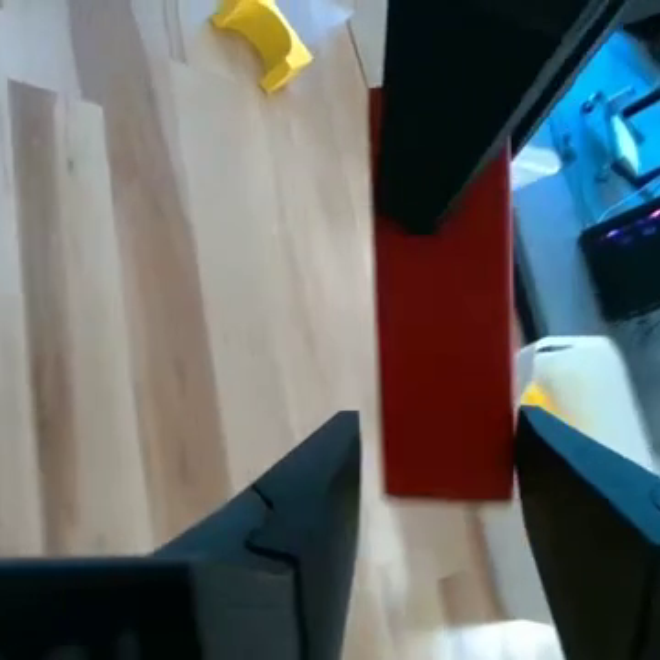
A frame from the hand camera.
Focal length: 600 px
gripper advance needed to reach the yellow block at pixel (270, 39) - 35.8 cm
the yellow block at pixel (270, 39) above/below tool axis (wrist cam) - Up by 10.1 cm
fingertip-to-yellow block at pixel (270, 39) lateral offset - Left by 9.2 cm
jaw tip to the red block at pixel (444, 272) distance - 2.9 cm
